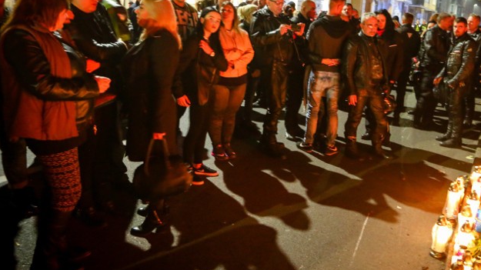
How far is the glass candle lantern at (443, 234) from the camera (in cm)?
366.4
